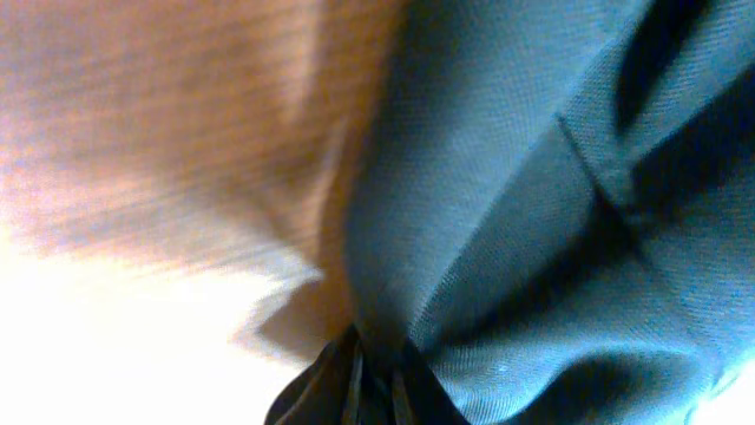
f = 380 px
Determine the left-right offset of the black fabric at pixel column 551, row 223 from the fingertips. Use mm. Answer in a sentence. The left/right displacement of the black fabric at pixel column 551, row 223 relative to the tool tip is 45 millimeters right.
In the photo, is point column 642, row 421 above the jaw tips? No.
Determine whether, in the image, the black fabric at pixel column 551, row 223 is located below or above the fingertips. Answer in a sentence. The black fabric at pixel column 551, row 223 appears above the fingertips in the image.
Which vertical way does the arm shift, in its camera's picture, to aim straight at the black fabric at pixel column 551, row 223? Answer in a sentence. Per the wrist feed, pointing the jaws at the black fabric at pixel column 551, row 223 needs a move up.
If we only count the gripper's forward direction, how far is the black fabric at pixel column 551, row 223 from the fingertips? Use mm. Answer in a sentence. The black fabric at pixel column 551, row 223 lies ahead of the gripper tips, along the gripper axis, by 17 millimeters.
